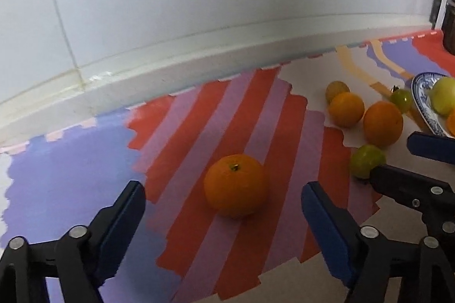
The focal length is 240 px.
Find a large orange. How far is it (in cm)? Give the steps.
Location: (235, 182)
Edges: (206, 196), (267, 175)
Size in pixels = sqrt((267 - 206)**2 + (196 - 175)**2) = 65 px
Physical size ~ 4.0 cm
Depth = focal length * physical size / size in pixels = 240 * 4.0 / 65 = 14.8 cm
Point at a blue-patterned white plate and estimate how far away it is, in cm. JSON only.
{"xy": [423, 82], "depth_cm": 24.2}
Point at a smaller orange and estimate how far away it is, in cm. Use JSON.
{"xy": [345, 110], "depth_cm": 19.2}
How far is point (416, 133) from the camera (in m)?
0.137
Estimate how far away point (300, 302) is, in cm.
10.4
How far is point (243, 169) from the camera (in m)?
0.140
